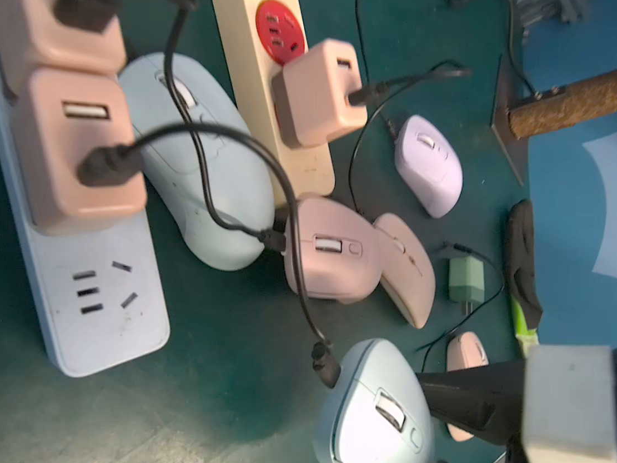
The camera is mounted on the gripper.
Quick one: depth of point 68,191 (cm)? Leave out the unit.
10.8

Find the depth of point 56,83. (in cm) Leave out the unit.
11.1

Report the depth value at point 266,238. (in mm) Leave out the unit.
207

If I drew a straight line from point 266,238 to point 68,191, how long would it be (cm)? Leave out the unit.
11.0

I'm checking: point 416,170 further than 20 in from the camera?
No

